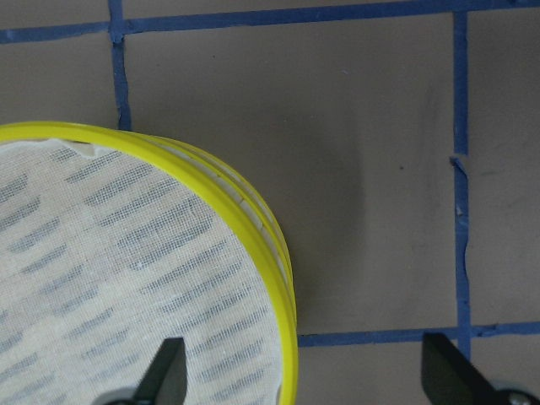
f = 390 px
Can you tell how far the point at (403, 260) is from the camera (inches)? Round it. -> The depth is 12 in.
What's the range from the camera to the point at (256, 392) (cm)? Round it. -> Depth: 21 cm.
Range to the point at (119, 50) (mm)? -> Maybe 280 mm.
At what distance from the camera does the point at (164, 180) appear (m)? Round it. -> Estimated at 0.20 m.
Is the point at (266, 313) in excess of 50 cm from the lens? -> no
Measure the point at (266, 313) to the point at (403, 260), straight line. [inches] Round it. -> Somewhere around 5 in.
